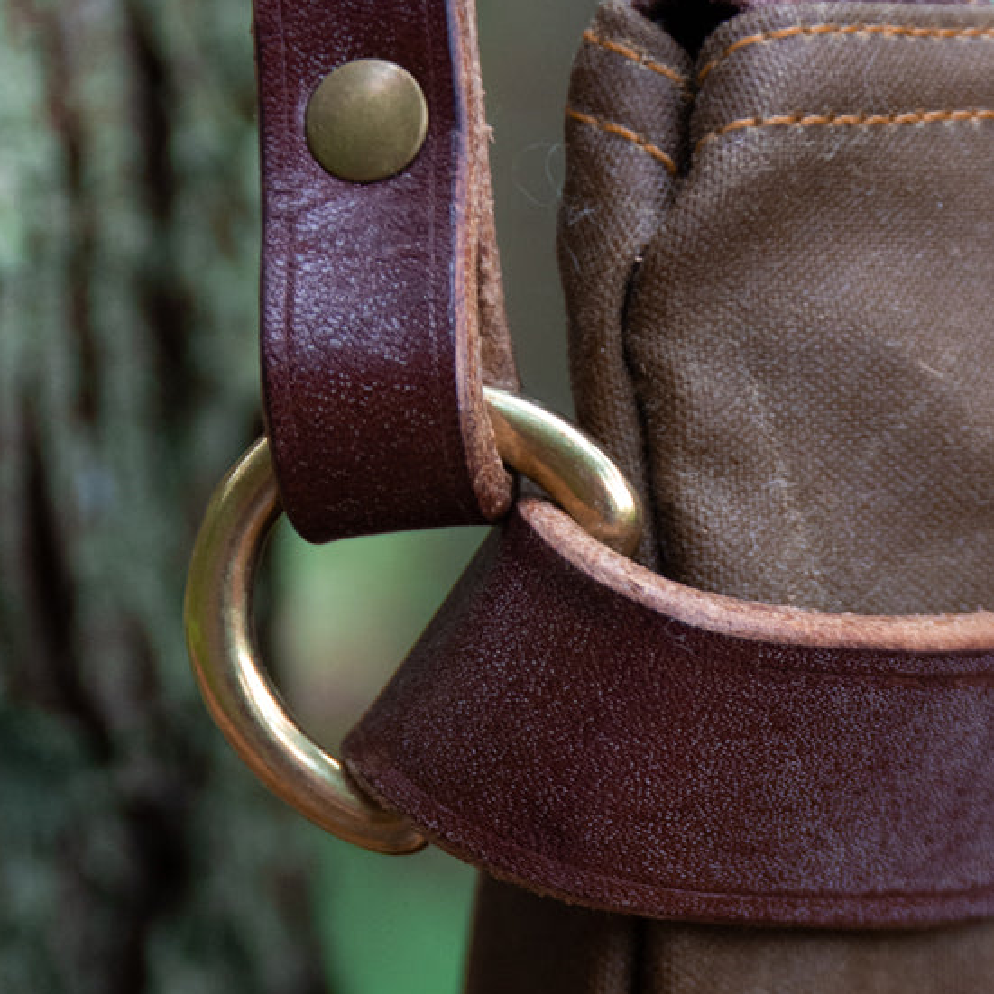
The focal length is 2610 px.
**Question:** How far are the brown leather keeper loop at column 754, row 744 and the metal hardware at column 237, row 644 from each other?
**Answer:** about 2.3 inches

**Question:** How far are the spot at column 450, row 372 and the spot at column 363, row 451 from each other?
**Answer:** about 0.5 inches

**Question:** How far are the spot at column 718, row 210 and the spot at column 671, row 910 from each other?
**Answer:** about 2.8 inches

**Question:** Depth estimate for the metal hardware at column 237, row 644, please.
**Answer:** about 11.1 inches

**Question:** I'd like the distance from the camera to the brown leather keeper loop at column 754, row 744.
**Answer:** about 10.5 inches

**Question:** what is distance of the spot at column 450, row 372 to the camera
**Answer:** about 10.3 inches

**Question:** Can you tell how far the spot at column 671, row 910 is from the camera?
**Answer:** about 10.6 inches

